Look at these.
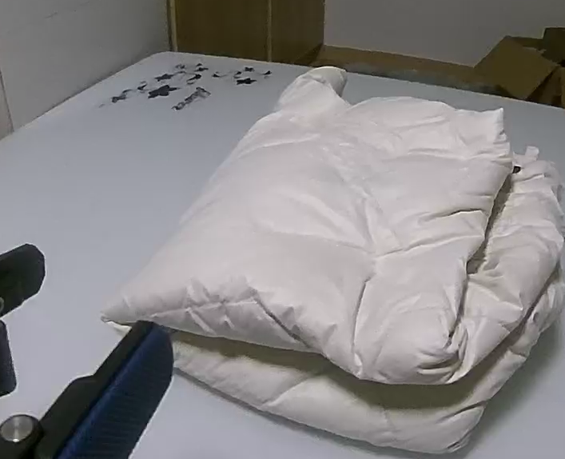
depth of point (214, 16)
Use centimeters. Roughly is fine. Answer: 128 cm
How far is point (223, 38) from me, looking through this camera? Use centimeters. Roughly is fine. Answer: 136 cm
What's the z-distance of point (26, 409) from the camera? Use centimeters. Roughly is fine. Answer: 29 cm
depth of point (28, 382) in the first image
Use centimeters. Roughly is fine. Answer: 31 cm
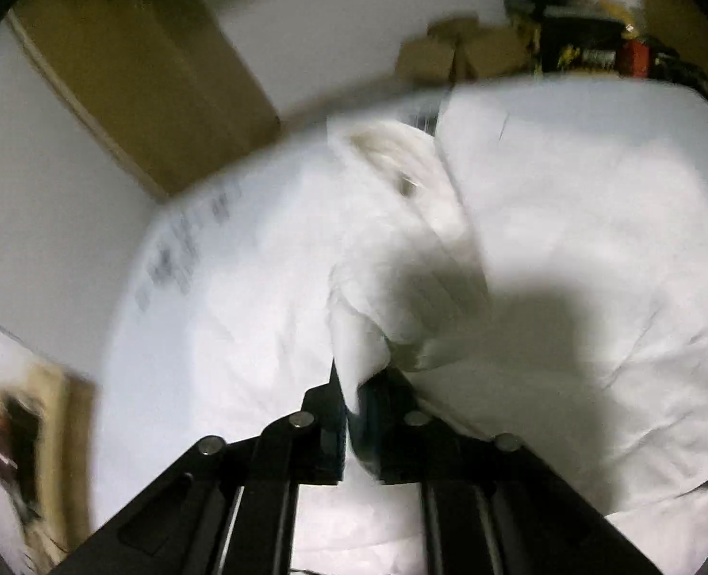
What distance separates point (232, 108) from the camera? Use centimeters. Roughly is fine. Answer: 102 cm
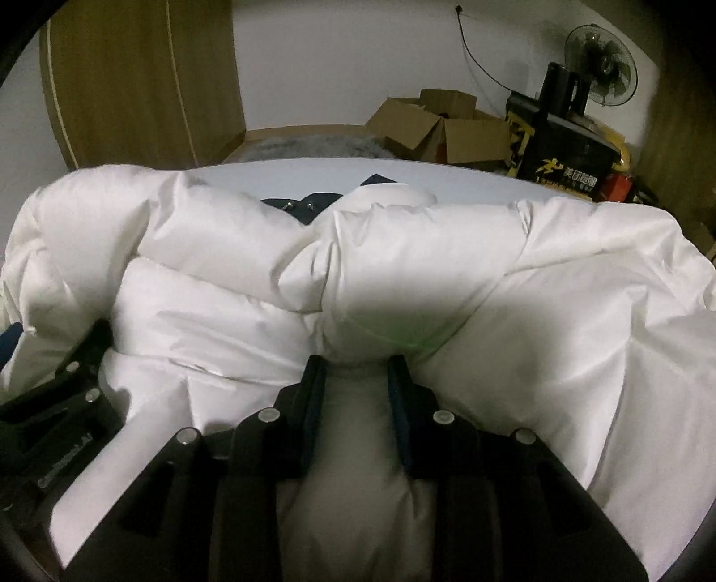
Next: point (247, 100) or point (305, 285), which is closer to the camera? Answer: Point (305, 285)
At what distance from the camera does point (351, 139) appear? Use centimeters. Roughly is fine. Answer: 117 cm
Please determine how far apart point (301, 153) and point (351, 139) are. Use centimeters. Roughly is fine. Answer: 26 cm
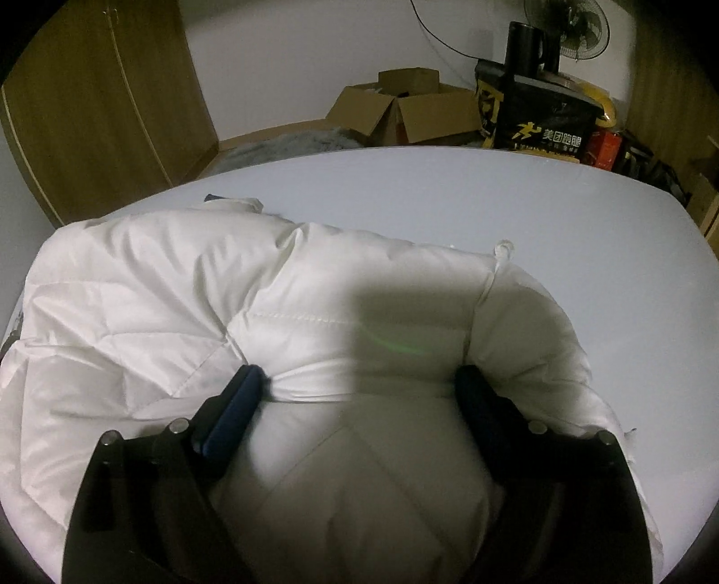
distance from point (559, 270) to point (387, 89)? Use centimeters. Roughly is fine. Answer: 107 cm
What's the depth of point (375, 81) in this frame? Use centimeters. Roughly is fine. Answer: 110 cm
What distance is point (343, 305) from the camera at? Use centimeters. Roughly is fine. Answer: 11 cm
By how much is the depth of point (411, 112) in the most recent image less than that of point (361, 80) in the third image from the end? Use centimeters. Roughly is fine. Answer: 63 cm
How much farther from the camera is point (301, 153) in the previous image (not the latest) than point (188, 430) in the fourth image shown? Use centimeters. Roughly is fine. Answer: 102 cm
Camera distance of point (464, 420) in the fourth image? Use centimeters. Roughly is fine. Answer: 9 cm
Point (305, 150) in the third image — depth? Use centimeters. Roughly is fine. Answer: 110 cm
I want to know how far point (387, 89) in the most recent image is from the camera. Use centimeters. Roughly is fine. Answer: 88 cm
